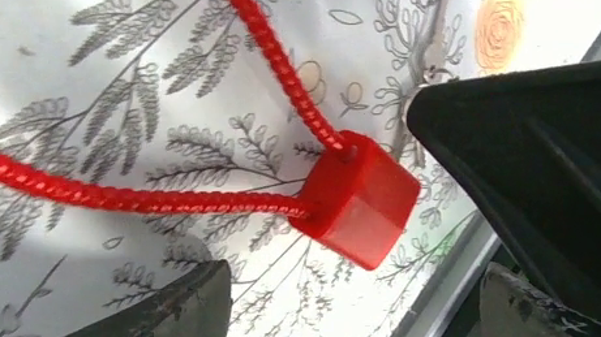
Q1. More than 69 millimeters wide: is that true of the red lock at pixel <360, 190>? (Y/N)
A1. N

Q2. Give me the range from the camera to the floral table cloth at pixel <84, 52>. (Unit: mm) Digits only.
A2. 112

